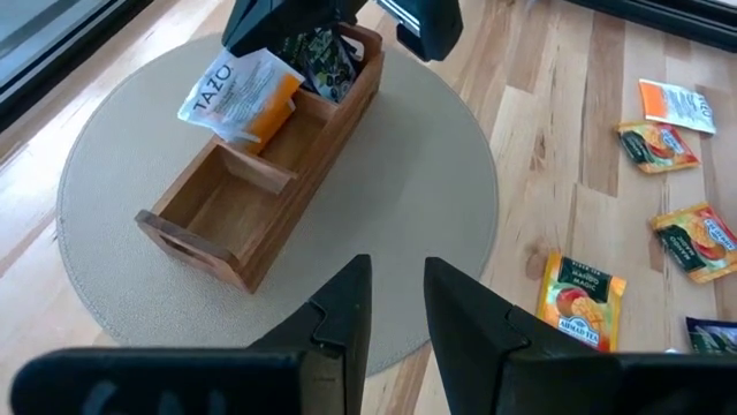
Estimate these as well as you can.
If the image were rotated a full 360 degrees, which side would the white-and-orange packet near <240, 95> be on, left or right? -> left
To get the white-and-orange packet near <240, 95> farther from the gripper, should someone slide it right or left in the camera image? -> left
